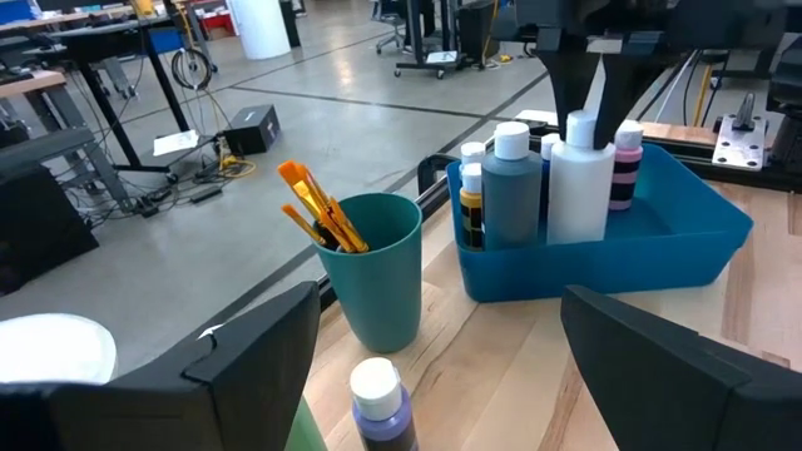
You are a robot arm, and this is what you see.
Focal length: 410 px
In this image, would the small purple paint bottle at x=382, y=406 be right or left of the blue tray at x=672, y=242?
left
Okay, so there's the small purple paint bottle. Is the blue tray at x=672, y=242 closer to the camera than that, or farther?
farther
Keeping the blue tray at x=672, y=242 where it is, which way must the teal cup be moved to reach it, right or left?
right
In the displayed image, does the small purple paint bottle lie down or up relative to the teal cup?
down
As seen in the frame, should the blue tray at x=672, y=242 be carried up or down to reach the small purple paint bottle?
down
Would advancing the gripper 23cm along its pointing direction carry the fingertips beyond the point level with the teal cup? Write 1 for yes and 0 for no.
1
